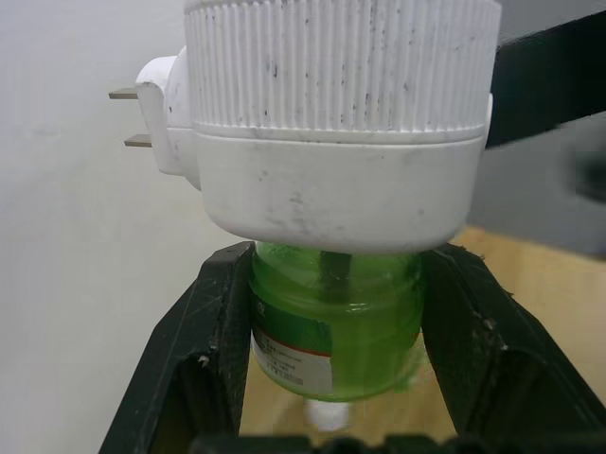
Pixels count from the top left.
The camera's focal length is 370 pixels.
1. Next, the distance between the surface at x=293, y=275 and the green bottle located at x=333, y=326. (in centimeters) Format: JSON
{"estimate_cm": 1.3}
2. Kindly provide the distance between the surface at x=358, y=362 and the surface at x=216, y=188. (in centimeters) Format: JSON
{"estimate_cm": 4.5}
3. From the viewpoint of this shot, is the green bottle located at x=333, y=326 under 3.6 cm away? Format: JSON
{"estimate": false}
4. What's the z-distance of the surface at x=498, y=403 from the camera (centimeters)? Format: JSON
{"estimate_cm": 6.3}
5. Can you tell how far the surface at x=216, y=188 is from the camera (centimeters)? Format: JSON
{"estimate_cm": 6.1}
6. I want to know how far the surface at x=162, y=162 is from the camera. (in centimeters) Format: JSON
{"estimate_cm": 8.3}
